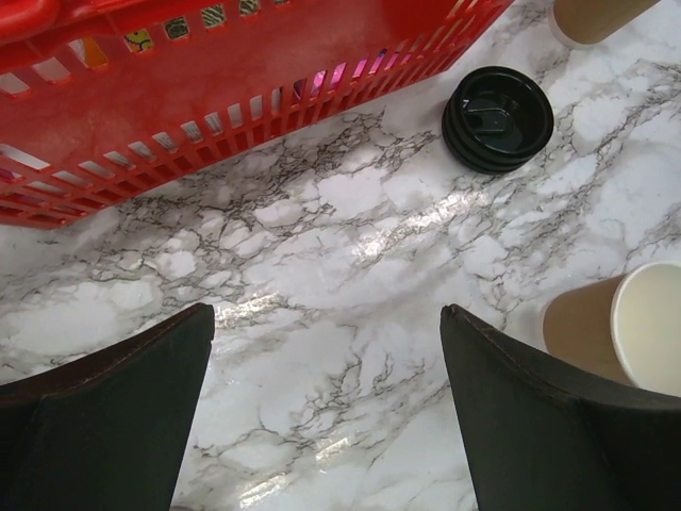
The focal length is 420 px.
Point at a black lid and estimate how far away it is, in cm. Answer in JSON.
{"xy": [497, 119], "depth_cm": 36.7}
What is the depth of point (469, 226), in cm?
38.3
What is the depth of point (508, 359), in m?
0.09
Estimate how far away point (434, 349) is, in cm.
36.4
